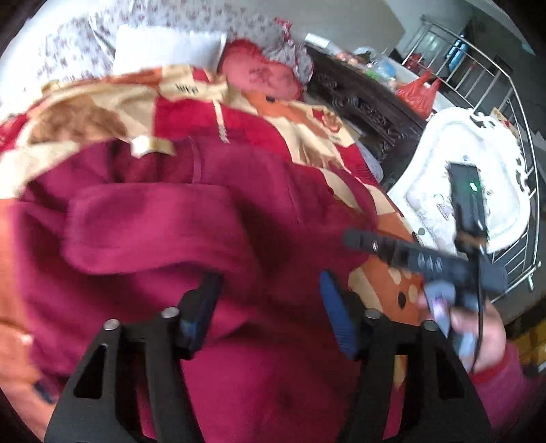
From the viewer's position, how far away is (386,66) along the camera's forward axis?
1.133 metres

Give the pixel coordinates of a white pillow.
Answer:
[167,48]

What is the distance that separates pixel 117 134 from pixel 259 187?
9.42 inches

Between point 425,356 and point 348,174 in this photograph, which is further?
point 348,174

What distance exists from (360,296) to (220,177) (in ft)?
0.794

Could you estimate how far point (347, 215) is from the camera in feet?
0.948

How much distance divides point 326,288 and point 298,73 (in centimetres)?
111.8

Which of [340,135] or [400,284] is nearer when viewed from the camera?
[400,284]

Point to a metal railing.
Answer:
(512,102)

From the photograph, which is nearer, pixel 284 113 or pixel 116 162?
pixel 116 162

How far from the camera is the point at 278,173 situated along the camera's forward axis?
251 millimetres

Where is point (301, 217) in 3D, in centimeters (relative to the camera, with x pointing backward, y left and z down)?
(-24.9, -3.8, -0.6)

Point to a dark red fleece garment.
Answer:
(191, 218)

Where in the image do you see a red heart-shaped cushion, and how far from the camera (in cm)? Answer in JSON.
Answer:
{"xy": [263, 75], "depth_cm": 67.9}

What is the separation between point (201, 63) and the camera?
1.728 feet

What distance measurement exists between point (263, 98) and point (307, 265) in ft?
1.646

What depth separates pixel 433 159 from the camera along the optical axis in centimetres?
49.2

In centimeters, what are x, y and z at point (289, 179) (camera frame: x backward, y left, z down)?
(-25.3, -2.5, -5.4)

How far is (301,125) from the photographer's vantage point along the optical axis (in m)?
0.506

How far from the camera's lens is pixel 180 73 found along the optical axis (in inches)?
14.24

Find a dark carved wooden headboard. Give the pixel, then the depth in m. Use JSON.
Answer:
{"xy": [362, 99], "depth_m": 0.917}

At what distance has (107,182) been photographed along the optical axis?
6.13 inches
